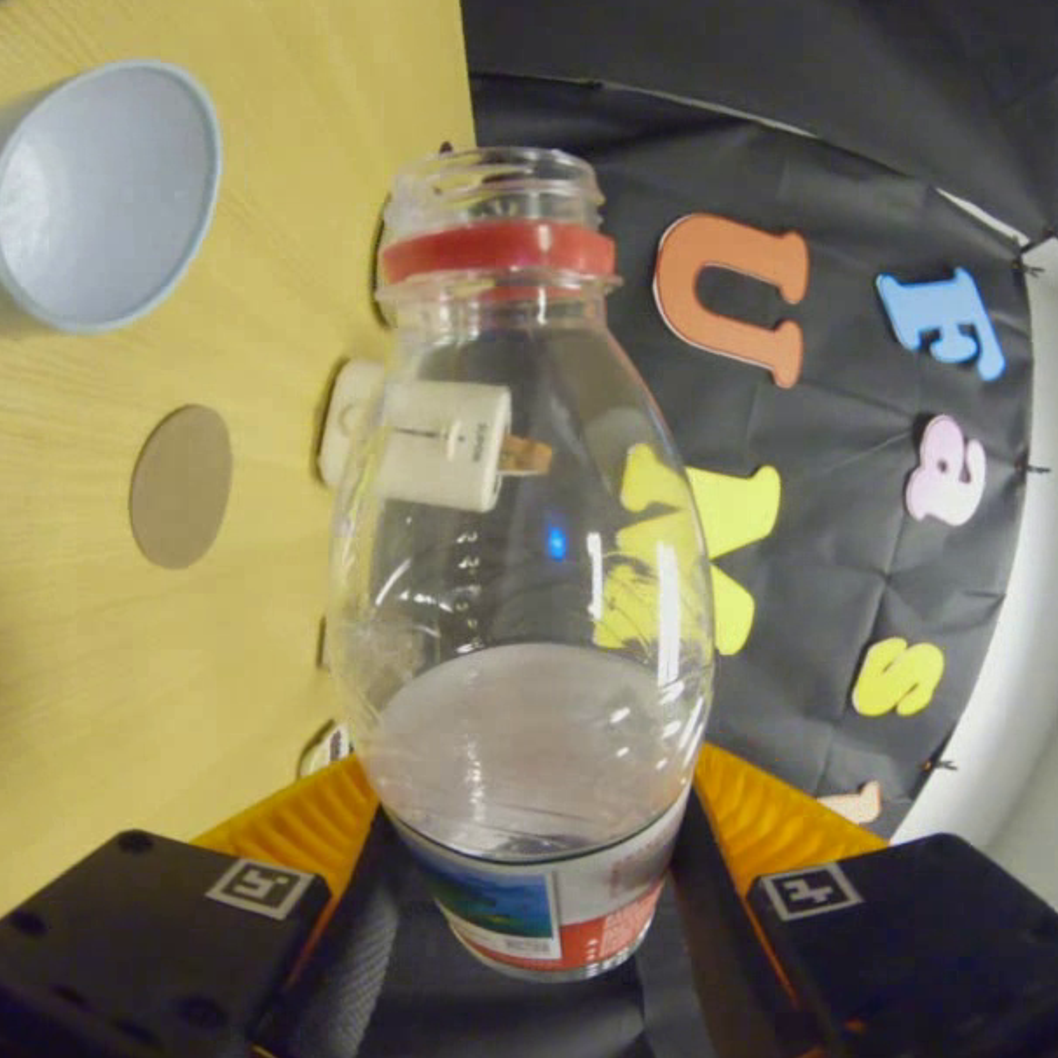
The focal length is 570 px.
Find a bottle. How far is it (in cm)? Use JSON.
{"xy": [519, 563], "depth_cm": 7.4}
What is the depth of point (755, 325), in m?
0.89
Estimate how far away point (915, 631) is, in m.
1.03
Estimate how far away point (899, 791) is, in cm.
107.9
